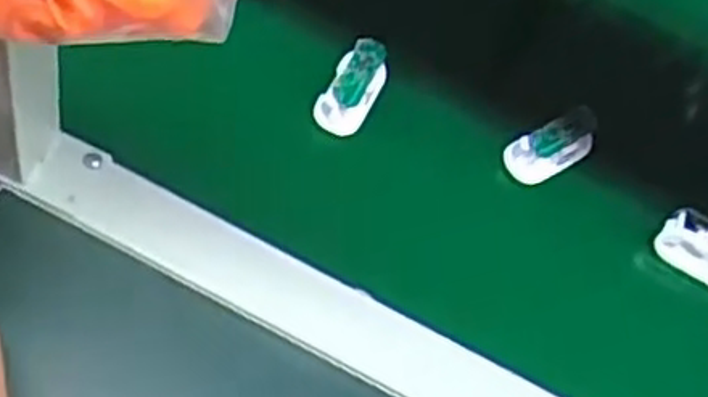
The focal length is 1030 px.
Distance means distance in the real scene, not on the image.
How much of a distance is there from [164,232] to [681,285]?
298 mm

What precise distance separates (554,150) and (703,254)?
4.00 inches

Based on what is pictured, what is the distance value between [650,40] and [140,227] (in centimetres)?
50.4

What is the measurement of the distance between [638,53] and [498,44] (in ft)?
0.380

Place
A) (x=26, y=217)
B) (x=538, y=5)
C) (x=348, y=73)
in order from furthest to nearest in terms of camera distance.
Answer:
1. (x=538, y=5)
2. (x=348, y=73)
3. (x=26, y=217)

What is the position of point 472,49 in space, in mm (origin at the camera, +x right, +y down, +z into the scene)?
(98, -125, 870)

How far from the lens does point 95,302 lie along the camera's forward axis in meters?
0.526

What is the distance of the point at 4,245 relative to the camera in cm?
51.9

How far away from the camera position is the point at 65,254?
0.523 metres

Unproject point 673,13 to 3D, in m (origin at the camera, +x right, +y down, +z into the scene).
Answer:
(0.257, -0.150, 0.856)

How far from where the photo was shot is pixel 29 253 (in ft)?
1.711

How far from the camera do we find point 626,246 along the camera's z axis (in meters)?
0.615

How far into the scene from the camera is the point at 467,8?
33.98 inches

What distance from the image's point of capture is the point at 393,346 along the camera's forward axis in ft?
1.771

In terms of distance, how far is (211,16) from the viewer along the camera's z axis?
0.332 m

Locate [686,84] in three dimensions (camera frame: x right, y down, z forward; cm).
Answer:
(27.9, -9.6, 89.1)

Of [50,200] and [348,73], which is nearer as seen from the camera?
[50,200]

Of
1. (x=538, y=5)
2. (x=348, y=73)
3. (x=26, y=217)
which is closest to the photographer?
(x=26, y=217)

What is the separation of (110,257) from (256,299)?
80 mm

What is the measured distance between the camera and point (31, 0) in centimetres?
33.1

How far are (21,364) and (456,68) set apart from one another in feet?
1.560

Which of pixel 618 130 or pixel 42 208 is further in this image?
pixel 618 130

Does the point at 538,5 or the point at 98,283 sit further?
the point at 538,5
